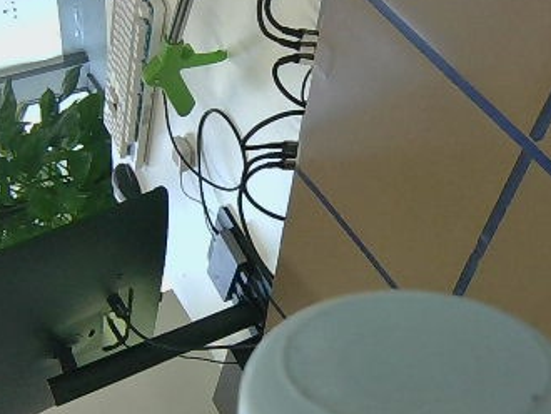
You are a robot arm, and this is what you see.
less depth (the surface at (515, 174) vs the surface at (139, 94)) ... the surface at (515, 174)
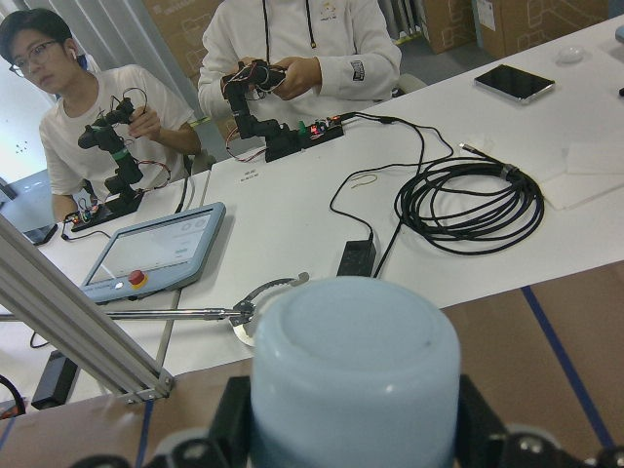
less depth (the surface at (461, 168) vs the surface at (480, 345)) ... the surface at (480, 345)
